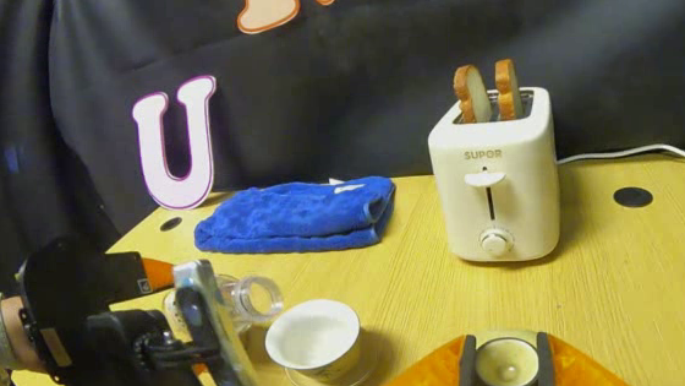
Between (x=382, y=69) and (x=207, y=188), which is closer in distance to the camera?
(x=382, y=69)

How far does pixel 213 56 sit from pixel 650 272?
853 mm

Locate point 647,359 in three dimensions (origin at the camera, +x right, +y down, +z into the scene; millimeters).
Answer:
(217, 157, 211)

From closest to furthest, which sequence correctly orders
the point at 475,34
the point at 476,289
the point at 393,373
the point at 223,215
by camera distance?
the point at 393,373, the point at 476,289, the point at 475,34, the point at 223,215

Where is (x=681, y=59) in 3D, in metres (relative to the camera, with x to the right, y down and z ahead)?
(0.453, -0.221, 0.364)

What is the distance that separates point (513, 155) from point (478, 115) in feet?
0.372

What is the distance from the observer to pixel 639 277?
29.1cm

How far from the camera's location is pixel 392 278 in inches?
17.85

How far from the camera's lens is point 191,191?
0.892 m

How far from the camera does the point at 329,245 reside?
0.555 meters

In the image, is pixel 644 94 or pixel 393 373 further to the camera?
pixel 644 94

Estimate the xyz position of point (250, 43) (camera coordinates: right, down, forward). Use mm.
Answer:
(-205, -312, 710)

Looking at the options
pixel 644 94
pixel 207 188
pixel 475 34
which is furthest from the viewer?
pixel 207 188

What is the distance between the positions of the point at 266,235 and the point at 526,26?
0.536 metres

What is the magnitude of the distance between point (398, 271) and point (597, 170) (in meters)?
0.357

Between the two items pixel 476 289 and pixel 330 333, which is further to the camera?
pixel 476 289

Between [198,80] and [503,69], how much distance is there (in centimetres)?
67.8

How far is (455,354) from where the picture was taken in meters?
0.127

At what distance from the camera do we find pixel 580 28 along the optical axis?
438mm

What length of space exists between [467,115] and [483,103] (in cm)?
4.0

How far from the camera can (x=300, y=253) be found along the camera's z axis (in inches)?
22.78

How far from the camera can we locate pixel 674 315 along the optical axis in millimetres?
231

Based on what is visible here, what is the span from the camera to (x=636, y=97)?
1.423ft
